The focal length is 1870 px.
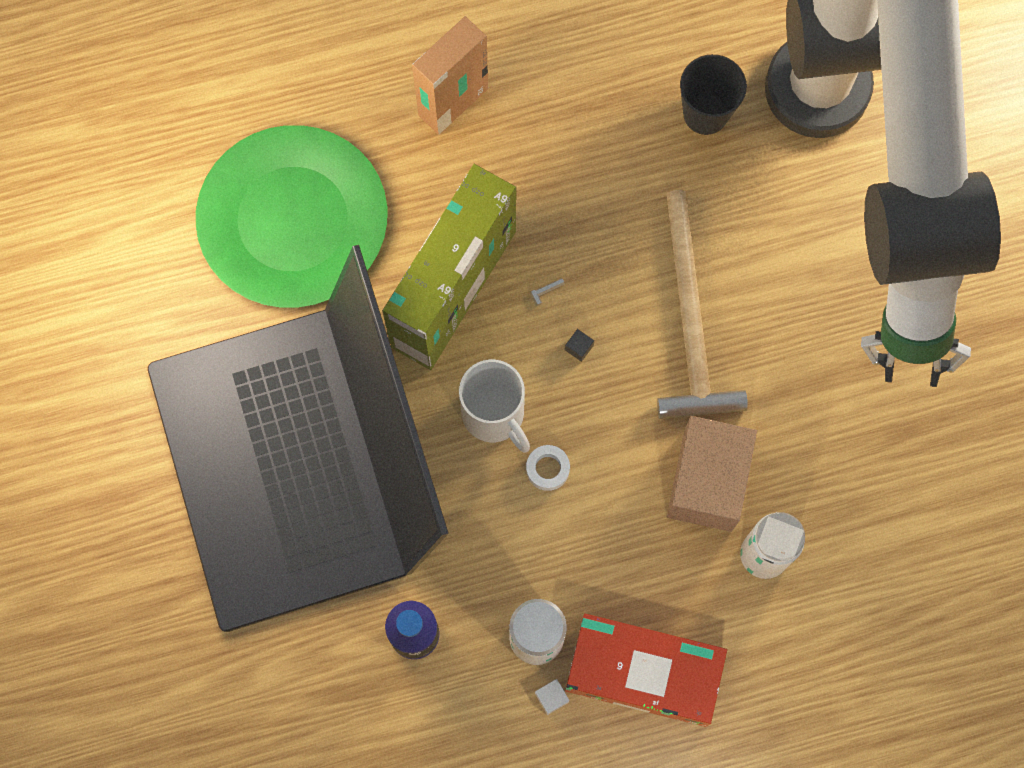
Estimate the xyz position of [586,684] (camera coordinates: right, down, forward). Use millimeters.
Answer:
(88, 355, 2211)

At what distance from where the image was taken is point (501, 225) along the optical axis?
2.286 metres

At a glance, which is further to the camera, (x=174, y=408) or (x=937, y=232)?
(x=174, y=408)

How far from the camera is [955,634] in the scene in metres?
2.288

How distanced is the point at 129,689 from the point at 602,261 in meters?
0.794

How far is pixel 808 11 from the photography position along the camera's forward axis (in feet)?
7.308

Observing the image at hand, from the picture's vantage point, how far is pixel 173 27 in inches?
97.49

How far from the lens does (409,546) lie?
2240 millimetres

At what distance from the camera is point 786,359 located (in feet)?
7.775

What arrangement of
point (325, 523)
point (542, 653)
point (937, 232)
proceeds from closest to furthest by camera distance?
point (937, 232) → point (542, 653) → point (325, 523)

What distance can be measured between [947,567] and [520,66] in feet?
2.773

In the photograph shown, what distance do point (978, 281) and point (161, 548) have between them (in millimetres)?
1085

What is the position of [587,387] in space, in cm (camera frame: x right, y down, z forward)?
(9.5, 0.4, 236.1)

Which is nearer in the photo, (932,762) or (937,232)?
(937,232)

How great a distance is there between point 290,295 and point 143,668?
49.7 centimetres

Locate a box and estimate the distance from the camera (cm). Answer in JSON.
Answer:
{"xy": [646, 670], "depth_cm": 221.5}

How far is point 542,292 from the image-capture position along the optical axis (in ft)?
7.819

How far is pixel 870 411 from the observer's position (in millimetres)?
2354
